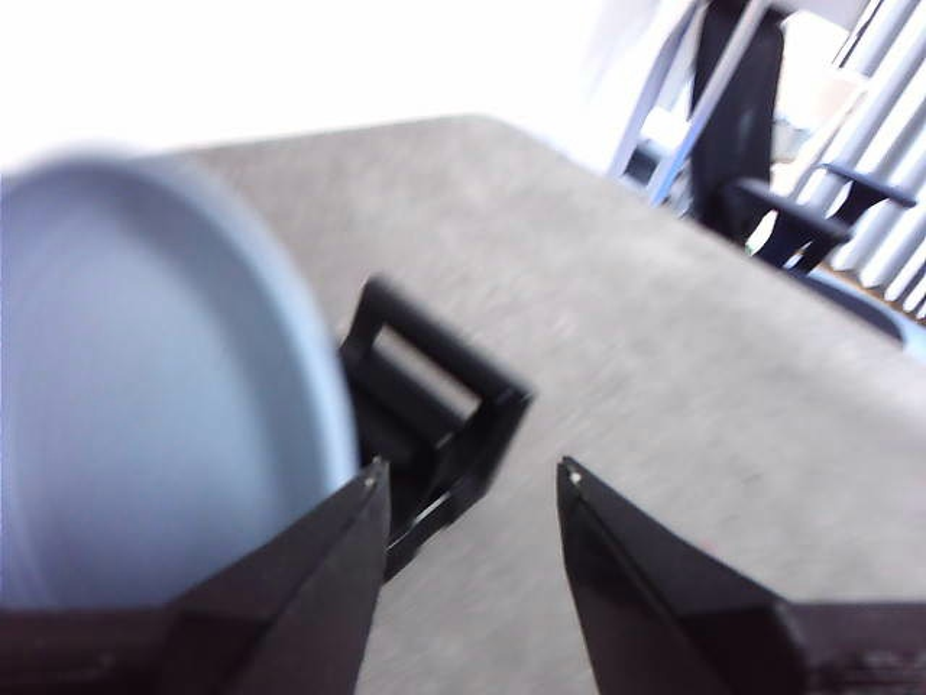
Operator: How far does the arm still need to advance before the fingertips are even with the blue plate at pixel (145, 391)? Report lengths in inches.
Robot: About 3.4 inches, forward only.
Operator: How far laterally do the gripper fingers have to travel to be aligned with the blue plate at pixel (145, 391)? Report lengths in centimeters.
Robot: Looks like 11.0 centimeters left.
